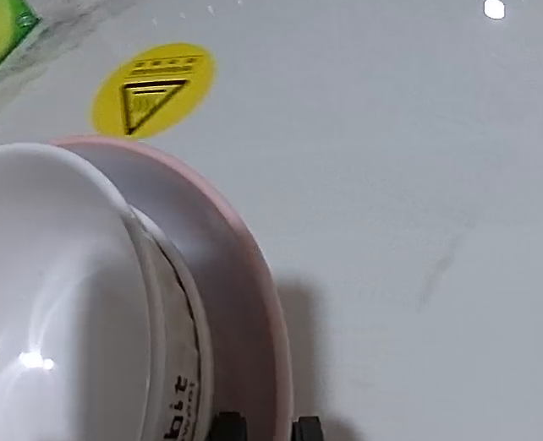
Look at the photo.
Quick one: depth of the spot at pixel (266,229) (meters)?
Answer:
About 0.280 m
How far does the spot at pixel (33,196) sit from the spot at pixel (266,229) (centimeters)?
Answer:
About 15.7 cm
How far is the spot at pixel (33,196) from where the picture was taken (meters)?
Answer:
About 0.138 m
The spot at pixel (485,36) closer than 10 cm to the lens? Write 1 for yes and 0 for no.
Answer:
0
